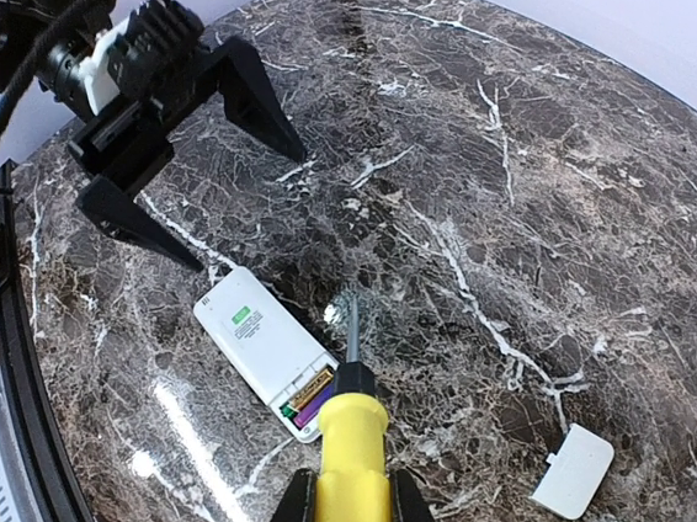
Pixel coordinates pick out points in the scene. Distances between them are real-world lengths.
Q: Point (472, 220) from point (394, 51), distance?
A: Around 0.262m, point to point.
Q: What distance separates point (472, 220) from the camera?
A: Approximately 0.323m.
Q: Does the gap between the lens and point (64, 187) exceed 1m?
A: no
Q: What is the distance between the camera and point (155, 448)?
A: It's roughly 0.273m from the lens.
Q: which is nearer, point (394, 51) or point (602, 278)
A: Point (602, 278) is in front.
